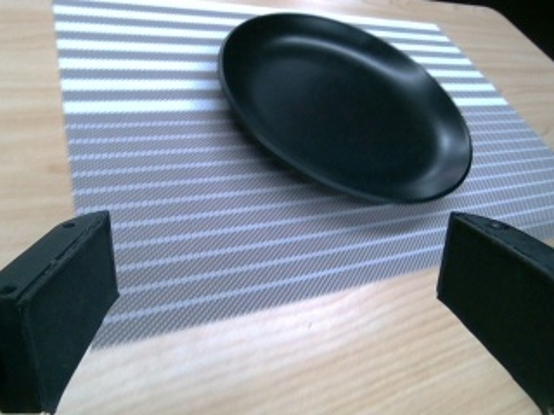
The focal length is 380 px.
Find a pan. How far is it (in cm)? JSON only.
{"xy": [336, 101], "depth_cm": 31.7}
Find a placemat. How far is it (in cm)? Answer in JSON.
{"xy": [239, 239], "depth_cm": 22.4}
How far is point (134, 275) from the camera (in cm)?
19.5
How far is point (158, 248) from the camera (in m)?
0.207
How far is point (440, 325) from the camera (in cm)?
22.9
